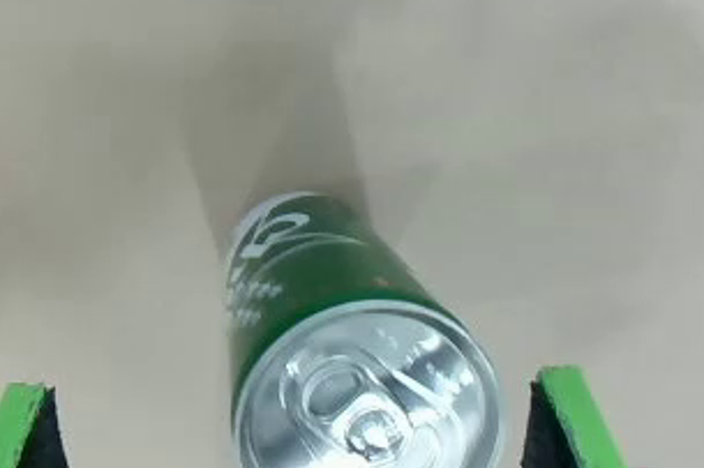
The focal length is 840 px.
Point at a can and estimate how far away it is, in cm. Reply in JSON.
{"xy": [365, 388], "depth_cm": 15.0}
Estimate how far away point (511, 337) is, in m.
0.290
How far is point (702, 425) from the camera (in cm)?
30.3
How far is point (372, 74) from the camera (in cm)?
27.2
